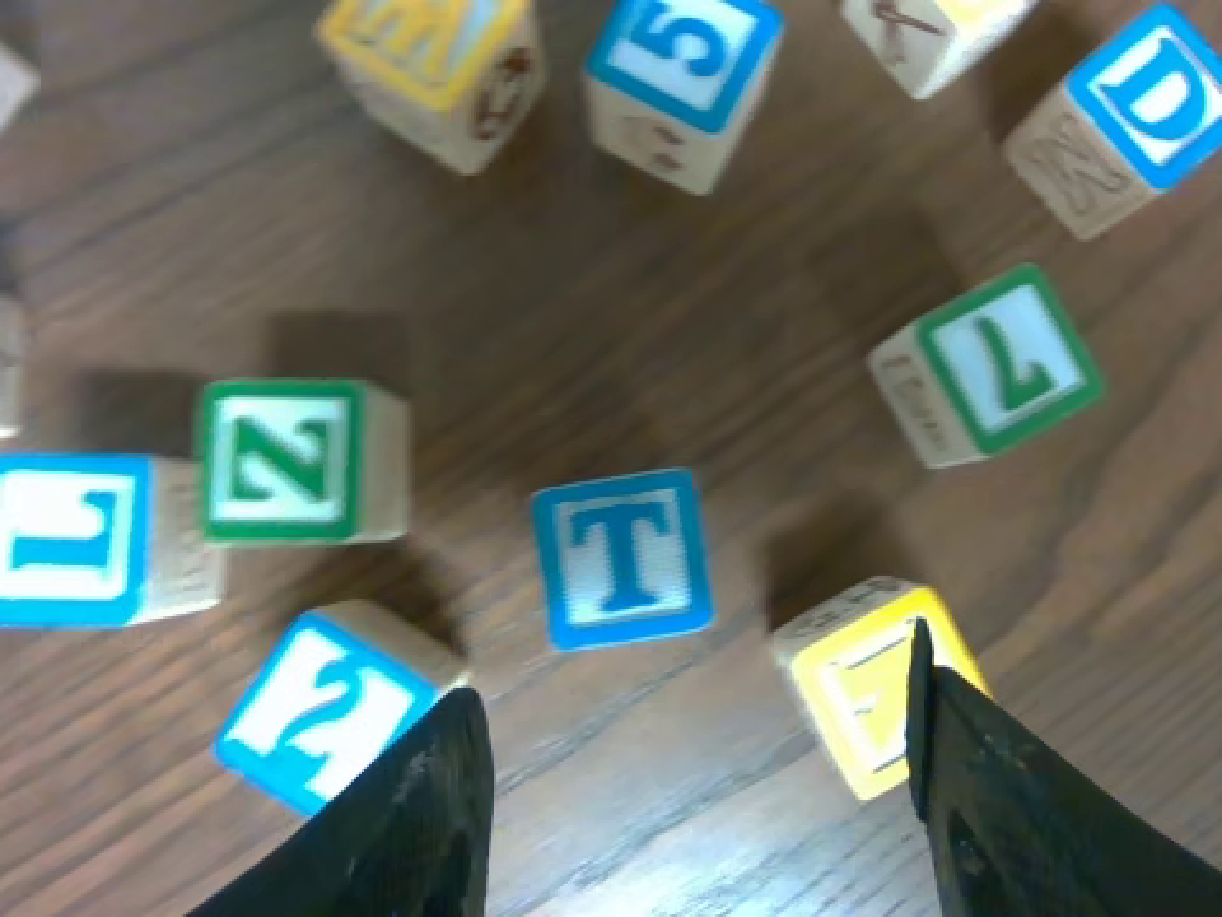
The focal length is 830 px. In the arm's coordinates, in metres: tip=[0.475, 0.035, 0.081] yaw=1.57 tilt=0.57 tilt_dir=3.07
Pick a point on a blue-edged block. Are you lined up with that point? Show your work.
Blue-edged block: pixel (617, 526)
Where the gripper would land: (666, 669)
Error right in the image ~ -0.010 m
Error up in the image ~ 0.030 m
Image right, in the arm's axes = (cos(yaw), sin(yaw)) = (cos(1.57), sin(1.57)) = (0.001, 1.000)
Image up, in the arm's axes = (-sin(yaw), cos(yaw)) = (-1.000, 0.001)
Move = error right * image right + error up * image up = -0.010 * (0.001, 1.000) + 0.030 * (-1.000, 0.001) = (-0.030, -0.010) m
Target = tip + move = (0.475, 0.035) + (-0.030, -0.010) = (0.445, 0.025) m
Length of the move = sqrt((-0.030)**2 + (-0.010)**2) = 0.032 m
Lined up (within 0.02 m)? 0.032 >= 0.02, so no
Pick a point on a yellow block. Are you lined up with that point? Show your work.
Yellow block: pixel (418, 42)
Where the gripper would land: (666, 669)
Error right in the image ~ -0.050 m
Error up in the image ~ 0.122 m
Image right, in the arm's axes = (cos(yaw), sin(yaw)) = (cos(1.57), sin(1.57)) = (0.001, 1.000)
Image up, in the arm's axes = (-sin(yaw), cos(yaw)) = (-1.000, 0.001)
Move = error right * image right + error up * image up = -0.050 * (0.001, 1.000) + 0.122 * (-1.000, 0.001) = (-0.122, -0.050) m
Target = tip + move = (0.475, 0.035) + (-0.122, -0.050) = (0.353, -0.015) m
Length of the move = sqrt((-0.122)**2 + (-0.050)**2) = 0.132 m
Lined up (within 0.02 m)? 0.132 >= 0.02, so no
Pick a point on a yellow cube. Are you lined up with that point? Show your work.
Yellow cube: pixel (841, 648)
Where the gripper would land: (666, 669)
Error right in the image ~ 0.031 m
Error up in the image ~ 0.008 m
Image right, in the arm's axes = (cos(yaw), sin(yaw)) = (cos(1.57), sin(1.57)) = (0.001, 1.000)
Image up, in the arm's axes = (-sin(yaw), cos(yaw)) = (-1.000, 0.001)
Move = error right * image right + error up * image up = 0.031 * (0.001, 1.000) + 0.008 * (-1.000, 0.001) = (-0.008, 0.031) m
Target = tip + move = (0.475, 0.035) + (-0.008, 0.031) = (0.467, 0.066) m
Length of the move = sqrt((-0.008)**2 + 0.031**2) = 0.032 m
Lined up (within 0.02 m)? 0.032 >= 0.02, so no
